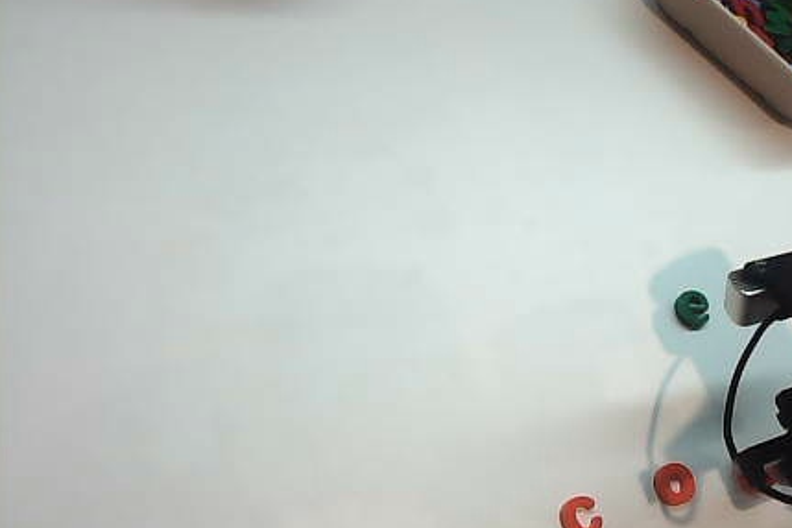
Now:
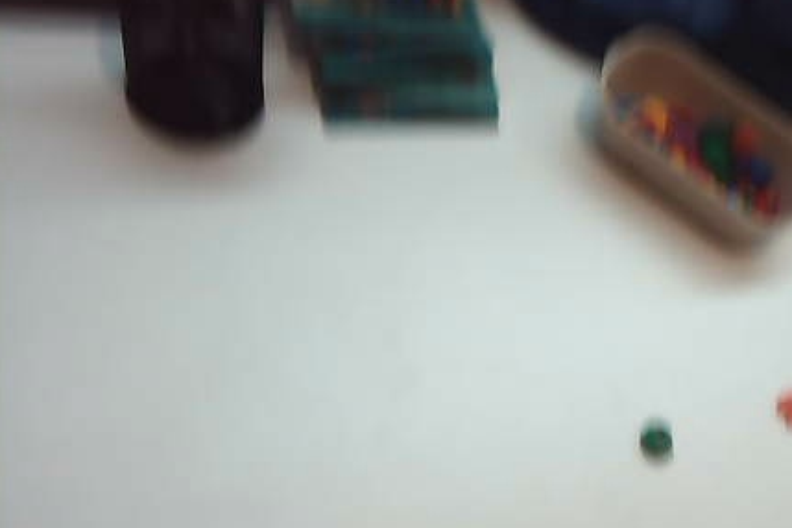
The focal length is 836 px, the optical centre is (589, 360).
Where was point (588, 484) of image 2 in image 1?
[618, 347]
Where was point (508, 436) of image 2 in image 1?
[541, 291]
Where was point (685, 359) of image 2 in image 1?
[728, 231]
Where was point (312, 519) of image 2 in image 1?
[341, 352]
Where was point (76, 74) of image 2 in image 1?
out of view
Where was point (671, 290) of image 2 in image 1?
[718, 160]
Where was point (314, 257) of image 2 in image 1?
[353, 88]
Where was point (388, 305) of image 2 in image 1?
[426, 146]
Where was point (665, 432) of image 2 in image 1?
[701, 303]
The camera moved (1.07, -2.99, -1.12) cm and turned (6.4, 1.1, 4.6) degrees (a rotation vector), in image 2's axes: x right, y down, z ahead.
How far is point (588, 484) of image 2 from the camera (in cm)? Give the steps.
Same point in image 1: (618, 347)
Lens distortion: small
Without the rotation = (618, 347) rotated by (-6.4, -1.1, -4.6) degrees = (605, 439)
Disparity in y = 439 - 484 = -45 px
Pixels from centre = 439 - 360 = 79 px
Depth = (focal length * move down - pixels from centre * move ahead) / disparity = (836 * (-2.99) - 79 * (-1.12)) / (-45) = (-2499.64 - (-88.48)) / (-45) = -2411.16 / (-45) = 53.6 cm
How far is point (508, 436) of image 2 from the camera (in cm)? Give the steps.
Same point in image 1: (541, 291)
Lens distortion: small
Without the rotation = (541, 291) rotated by (-6.4, -1.1, -4.6) degrees = (523, 389)
Disparity in y = 389 - 436 = -47 px
Pixels from centre = 389 - 360 = 29 px
Depth = (focal length * move down - pixels from centre * move ahead) / disparity = (836 * (-2.99) - 29 * (-1.12)) / (-47) = (-2499.64 - (-32.48)) / (-47) = -2467.16 / (-47) = 52.5 cm
